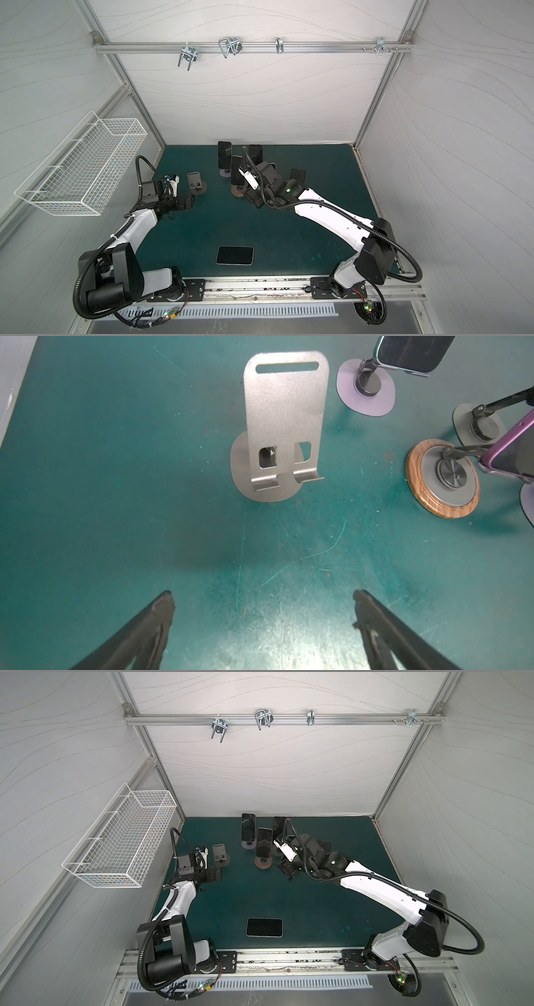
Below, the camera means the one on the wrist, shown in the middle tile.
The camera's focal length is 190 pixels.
- the spot at 47,376 z distance from camera (centimetres): 20
- the spot at 161,427 z distance from camera (centimetres): 20
- the bare stand @ 284,408 z distance from camera (centimetres): 13
- the spot at 216,587 z distance from camera (centimetres): 17
- the spot at 194,612 z distance from camera (centimetres): 17
- the spot at 378,416 z distance from camera (centimetres): 24
